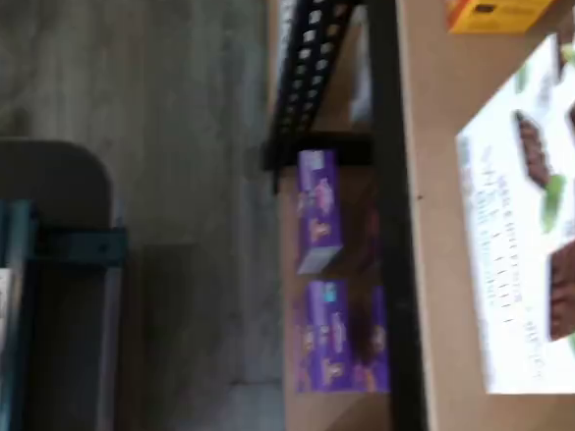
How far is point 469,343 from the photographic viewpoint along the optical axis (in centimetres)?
30.9

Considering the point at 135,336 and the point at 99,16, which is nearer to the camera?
the point at 135,336

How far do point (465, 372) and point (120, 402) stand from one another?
30.75 inches

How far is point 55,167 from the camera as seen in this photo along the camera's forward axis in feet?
2.354

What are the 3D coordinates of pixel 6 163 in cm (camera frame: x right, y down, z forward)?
(-33.2, -6.1, 71.2)

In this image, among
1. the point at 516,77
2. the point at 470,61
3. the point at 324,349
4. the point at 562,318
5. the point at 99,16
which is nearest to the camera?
the point at 562,318

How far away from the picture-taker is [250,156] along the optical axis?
111.8cm

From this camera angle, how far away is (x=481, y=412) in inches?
11.78

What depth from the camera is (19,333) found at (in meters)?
0.602

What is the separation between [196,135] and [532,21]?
2.720 feet

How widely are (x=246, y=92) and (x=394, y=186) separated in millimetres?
836

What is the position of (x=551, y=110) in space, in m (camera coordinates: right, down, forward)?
(0.108, -0.043, 0.242)

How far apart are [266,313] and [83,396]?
1.396 feet

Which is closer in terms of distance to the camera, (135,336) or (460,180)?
(460,180)

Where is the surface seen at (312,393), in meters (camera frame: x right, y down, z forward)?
(0.039, 0.281, 0.931)

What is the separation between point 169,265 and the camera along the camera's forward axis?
1.038m

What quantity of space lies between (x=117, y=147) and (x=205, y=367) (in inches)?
16.92

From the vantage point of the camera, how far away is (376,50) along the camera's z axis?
1.326 ft

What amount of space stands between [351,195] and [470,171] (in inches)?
27.57

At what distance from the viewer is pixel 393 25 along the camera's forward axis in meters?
0.387

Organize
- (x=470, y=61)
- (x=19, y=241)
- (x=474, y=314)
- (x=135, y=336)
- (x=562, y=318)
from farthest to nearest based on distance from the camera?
(x=135, y=336) > (x=19, y=241) > (x=470, y=61) > (x=474, y=314) > (x=562, y=318)

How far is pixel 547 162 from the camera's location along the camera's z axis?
244 mm

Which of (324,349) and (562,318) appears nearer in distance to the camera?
(562,318)
